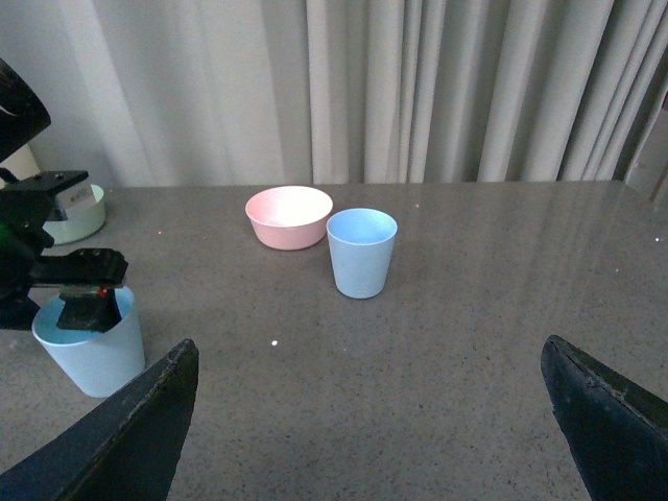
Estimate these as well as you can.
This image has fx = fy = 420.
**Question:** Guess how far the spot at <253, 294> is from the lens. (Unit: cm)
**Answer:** 48.7

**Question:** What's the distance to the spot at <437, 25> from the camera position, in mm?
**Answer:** 585

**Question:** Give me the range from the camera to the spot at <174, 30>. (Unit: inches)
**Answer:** 24.4

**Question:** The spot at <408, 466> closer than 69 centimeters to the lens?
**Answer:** yes

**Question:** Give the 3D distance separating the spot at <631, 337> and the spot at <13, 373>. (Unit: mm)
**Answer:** 615

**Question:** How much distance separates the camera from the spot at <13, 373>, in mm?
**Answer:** 391

